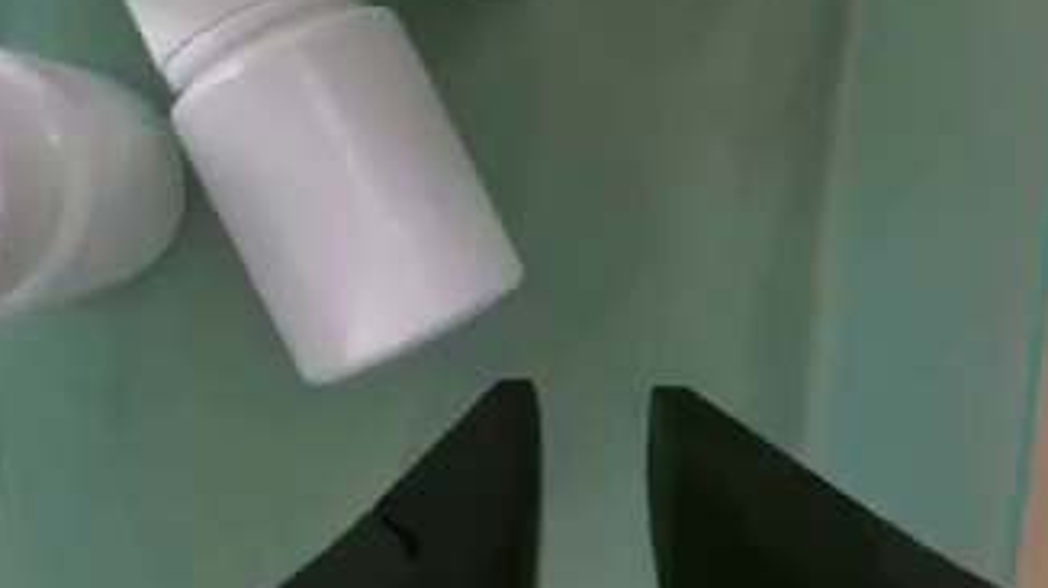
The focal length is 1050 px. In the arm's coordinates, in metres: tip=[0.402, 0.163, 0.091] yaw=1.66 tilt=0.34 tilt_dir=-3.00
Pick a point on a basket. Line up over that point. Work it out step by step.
Basket: pixel (937, 284)
Where the gripper would land: (573, 358)
Offset right in the image ≈ 0.069 m
Offset up in the image ≈ 0.013 m
Image right, in the arm's axes = (cos(yaw), sin(yaw)) = (cos(1.66), sin(1.66)) = (-0.089, 0.996)
Image up, in the arm's axes = (-sin(yaw), cos(yaw)) = (-0.996, -0.089)
Move = offset right × image right + offset up × image up = 0.069 × (-0.089, 0.996) + 0.013 × (-0.996, -0.089) = (-0.019, 0.068) m
New position = tip + move = (0.402, 0.163) + (-0.019, 0.068) = (0.383, 0.231) m
Distance to move = √((-0.019)² + 0.068²) = 0.071 m
Already lined up (within 0.02 m)? 0.071 ≥ 0.02, so no
